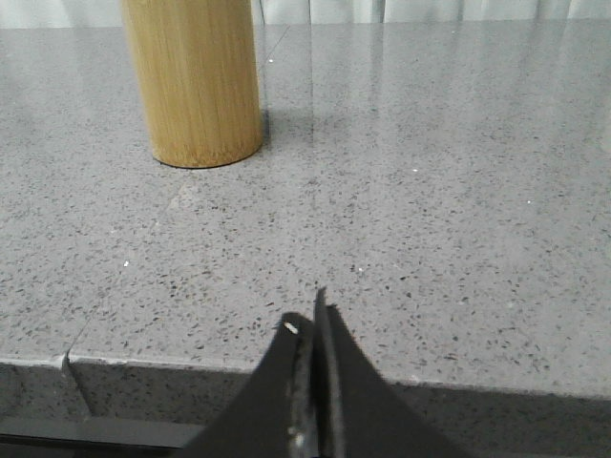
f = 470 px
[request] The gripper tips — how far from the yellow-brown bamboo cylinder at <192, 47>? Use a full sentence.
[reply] The Euclidean distance from the gripper fingertips to the yellow-brown bamboo cylinder at <192, 47> is 21.7 centimeters.
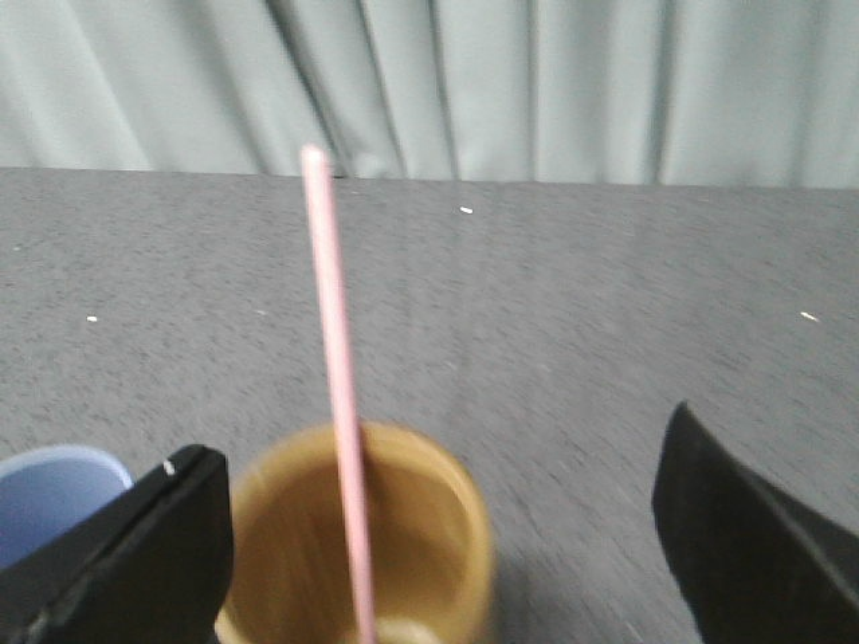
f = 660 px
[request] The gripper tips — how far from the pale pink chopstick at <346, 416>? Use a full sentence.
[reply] The Euclidean distance from the gripper fingertips to the pale pink chopstick at <346, 416> is 7.0 centimeters.
